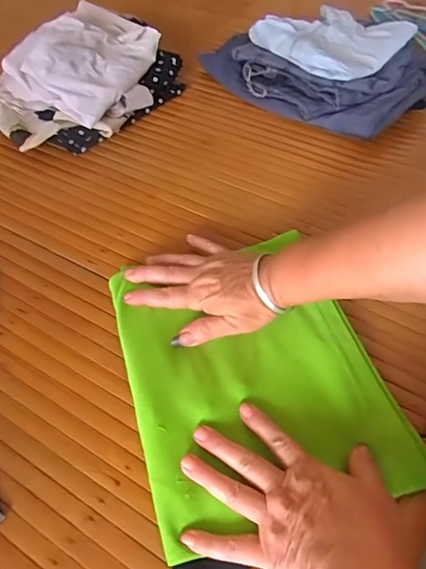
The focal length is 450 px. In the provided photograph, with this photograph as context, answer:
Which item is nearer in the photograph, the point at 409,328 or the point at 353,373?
the point at 353,373

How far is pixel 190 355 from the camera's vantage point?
0.399 meters

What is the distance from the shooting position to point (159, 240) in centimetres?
51.6

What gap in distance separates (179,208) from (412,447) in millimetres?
354

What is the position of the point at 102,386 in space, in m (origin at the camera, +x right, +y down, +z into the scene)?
(-0.100, 0.092, 0.406)

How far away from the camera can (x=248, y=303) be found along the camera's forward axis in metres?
0.399

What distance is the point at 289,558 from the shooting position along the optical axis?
0.905 ft

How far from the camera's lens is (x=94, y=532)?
0.330 meters

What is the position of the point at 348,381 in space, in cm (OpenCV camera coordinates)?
(11.5, 8.3, 38.5)

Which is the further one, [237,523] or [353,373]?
[353,373]

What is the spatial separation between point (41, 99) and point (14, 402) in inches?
16.18

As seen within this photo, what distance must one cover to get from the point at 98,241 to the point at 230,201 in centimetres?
16.7

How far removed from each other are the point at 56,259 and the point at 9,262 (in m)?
0.052

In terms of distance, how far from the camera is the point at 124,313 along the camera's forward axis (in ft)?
1.402

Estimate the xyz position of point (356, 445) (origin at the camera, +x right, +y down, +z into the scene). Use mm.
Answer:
(112, 126, 352)

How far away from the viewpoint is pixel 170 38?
2.986 ft

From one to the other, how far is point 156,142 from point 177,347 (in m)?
0.349

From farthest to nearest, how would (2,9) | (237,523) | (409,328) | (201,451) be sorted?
(2,9), (409,328), (201,451), (237,523)

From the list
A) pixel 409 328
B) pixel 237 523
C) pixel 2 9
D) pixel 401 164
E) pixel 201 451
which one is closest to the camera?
pixel 237 523

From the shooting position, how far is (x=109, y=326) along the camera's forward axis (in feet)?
1.450

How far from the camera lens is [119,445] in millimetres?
372

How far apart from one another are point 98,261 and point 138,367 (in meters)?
0.159

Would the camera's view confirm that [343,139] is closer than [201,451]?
No
